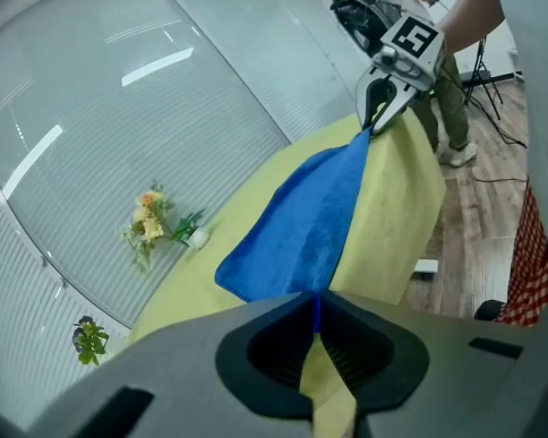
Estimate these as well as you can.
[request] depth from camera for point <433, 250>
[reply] 63.7 cm
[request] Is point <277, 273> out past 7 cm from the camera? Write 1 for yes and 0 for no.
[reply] 1
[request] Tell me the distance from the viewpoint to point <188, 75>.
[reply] 59.3 cm
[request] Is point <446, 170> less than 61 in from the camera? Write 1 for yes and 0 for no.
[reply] 1
